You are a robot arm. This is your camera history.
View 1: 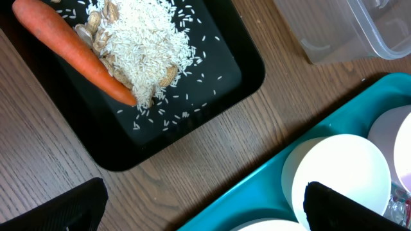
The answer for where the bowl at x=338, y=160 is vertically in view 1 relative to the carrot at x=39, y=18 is down.
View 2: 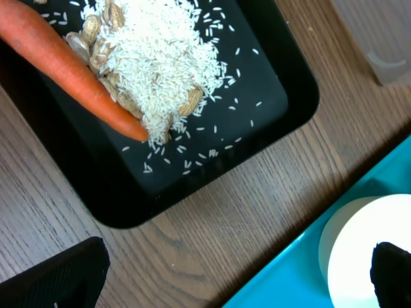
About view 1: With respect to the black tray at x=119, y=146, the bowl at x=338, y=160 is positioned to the right in the frame.
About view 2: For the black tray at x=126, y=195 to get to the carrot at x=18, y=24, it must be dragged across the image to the left.
